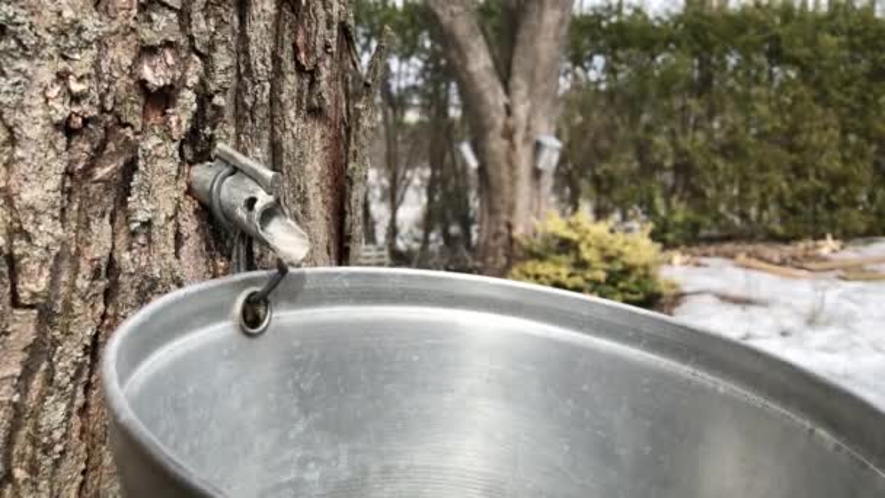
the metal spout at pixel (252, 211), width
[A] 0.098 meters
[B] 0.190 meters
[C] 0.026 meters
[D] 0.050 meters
C
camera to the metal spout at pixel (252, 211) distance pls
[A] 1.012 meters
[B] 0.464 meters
B
